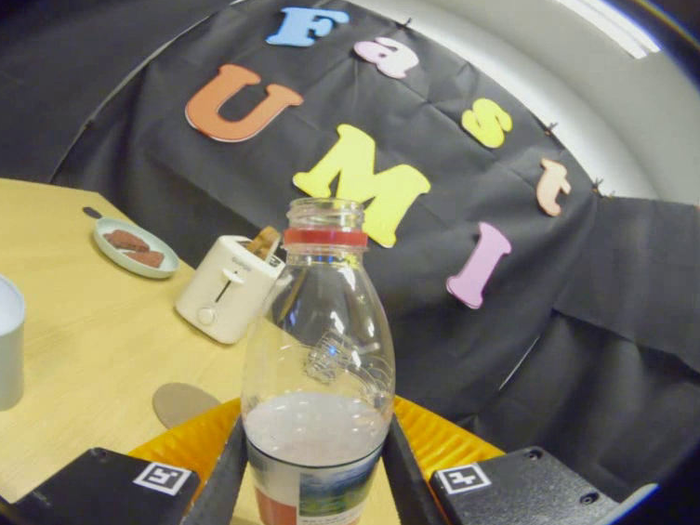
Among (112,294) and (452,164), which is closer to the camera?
(112,294)

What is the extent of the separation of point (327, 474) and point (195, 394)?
9.88 inches

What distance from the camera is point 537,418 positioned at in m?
0.742

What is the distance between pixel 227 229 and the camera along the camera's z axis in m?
0.746

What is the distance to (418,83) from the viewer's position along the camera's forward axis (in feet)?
2.948

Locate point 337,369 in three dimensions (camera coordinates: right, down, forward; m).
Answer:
(-0.003, 0.040, 0.095)

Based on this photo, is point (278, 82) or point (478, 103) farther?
point (478, 103)

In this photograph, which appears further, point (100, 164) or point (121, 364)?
point (100, 164)

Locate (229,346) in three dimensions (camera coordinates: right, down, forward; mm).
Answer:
(-185, 148, 428)

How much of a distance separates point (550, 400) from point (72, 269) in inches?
51.10

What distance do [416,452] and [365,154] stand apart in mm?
876

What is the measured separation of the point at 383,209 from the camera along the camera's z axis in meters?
0.851

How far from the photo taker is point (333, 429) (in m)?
0.090

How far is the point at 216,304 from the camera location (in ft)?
1.331

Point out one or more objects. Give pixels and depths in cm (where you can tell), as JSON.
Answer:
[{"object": "white toaster", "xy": [229, 291], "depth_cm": 40.9}, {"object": "wooden table", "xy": [84, 346], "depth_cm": 21.0}, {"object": "small plate", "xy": [135, 248], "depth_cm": 50.2}, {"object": "small round brown coaster", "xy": [184, 403], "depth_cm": 24.1}, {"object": "clear plastic bottle", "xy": [318, 356]}]

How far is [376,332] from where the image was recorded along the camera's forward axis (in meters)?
0.105

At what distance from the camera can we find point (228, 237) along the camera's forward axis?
47.3 cm

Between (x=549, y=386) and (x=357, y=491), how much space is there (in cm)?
105.4
